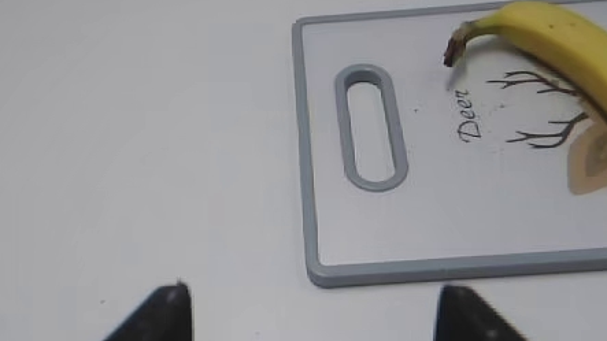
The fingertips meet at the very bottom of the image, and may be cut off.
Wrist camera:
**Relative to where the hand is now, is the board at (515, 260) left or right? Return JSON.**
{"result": "right"}

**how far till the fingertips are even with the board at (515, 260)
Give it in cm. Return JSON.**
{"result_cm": 22.5}

